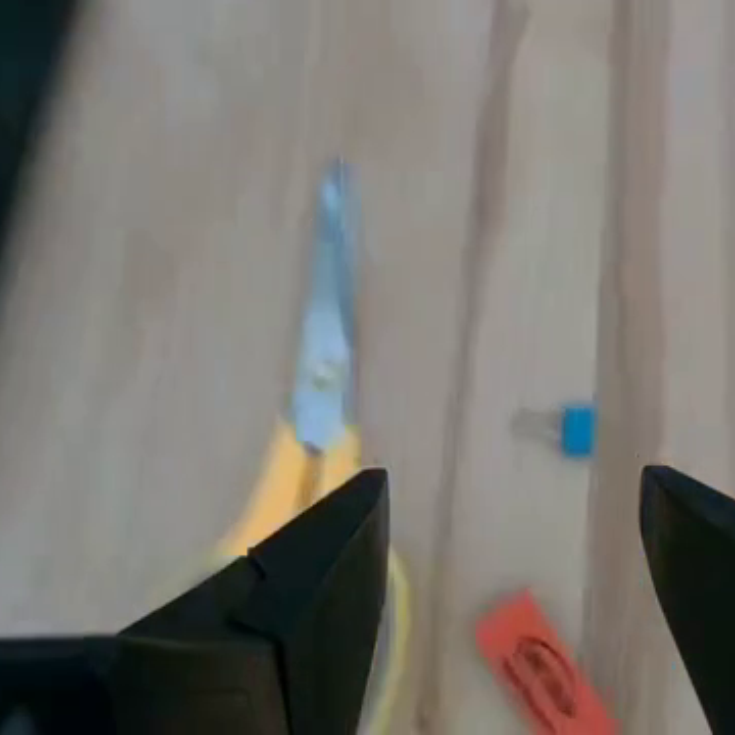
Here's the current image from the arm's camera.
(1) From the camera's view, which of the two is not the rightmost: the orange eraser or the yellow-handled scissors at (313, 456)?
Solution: The yellow-handled scissors
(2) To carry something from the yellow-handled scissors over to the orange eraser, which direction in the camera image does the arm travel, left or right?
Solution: Right
